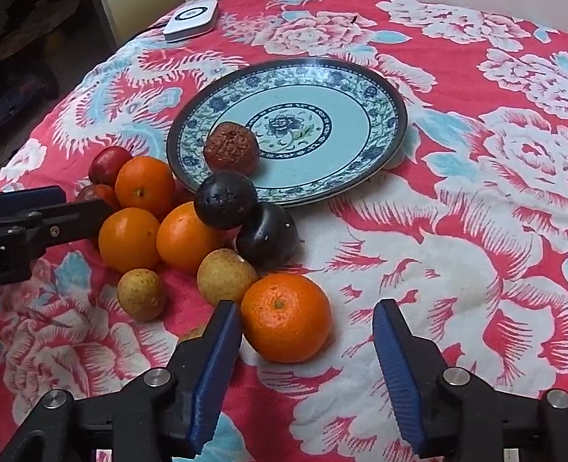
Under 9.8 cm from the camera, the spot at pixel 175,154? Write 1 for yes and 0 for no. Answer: 0
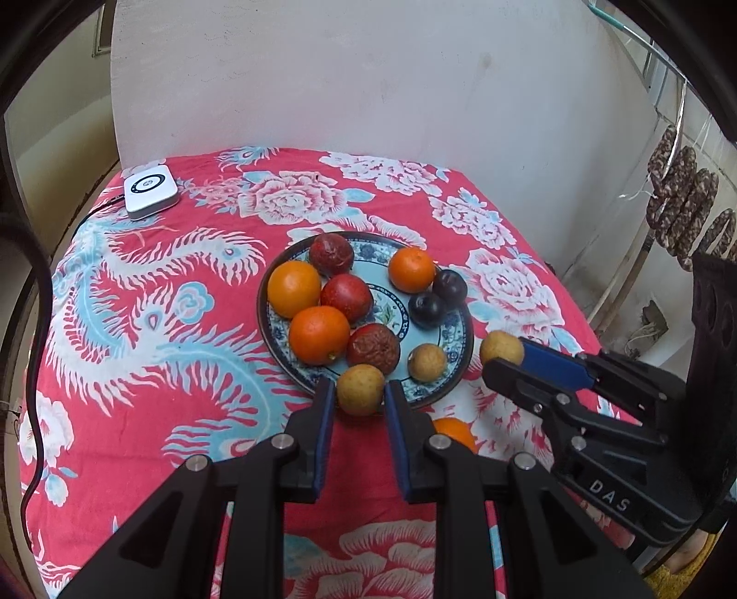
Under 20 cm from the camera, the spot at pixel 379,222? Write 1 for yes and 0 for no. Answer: 0
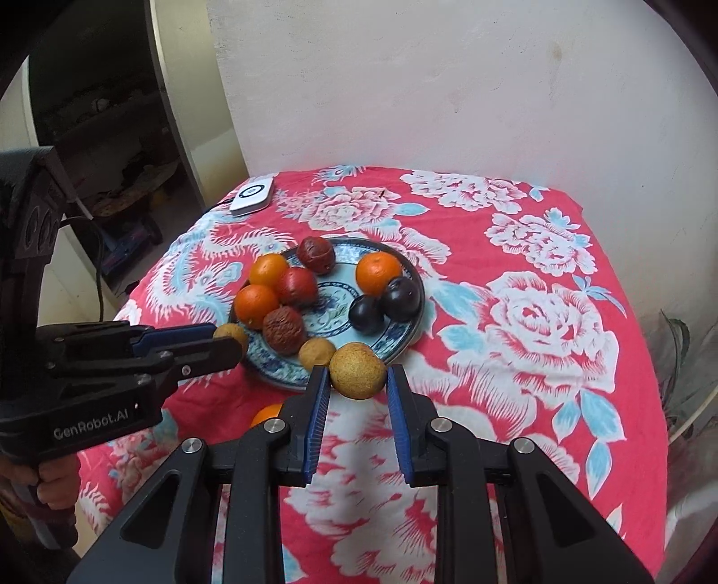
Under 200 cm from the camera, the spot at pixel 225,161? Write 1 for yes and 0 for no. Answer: 1
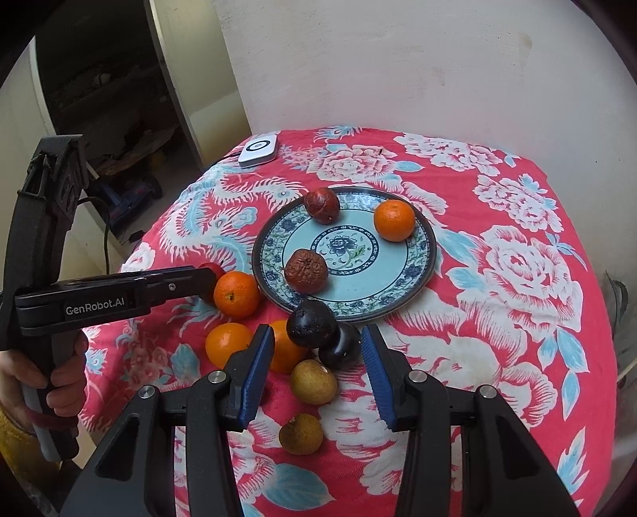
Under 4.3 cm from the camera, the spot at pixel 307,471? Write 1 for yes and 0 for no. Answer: 0
